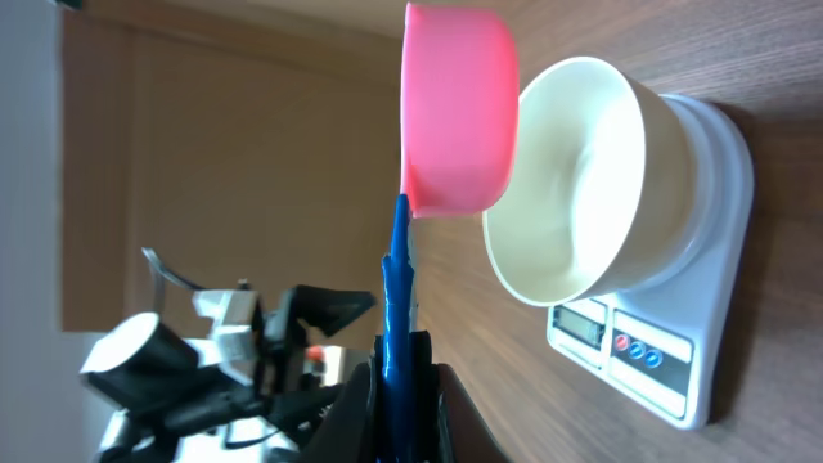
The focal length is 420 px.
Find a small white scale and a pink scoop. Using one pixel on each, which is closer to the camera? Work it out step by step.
Small white scale: pixel (638, 333), depth ~ 29.6 cm
Pink scoop: pixel (458, 81), depth ~ 12.4 cm
Depths: 12.4 < 29.6
Answer: pink scoop
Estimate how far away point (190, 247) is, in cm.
96.6
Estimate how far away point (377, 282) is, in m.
1.094
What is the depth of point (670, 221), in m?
0.235
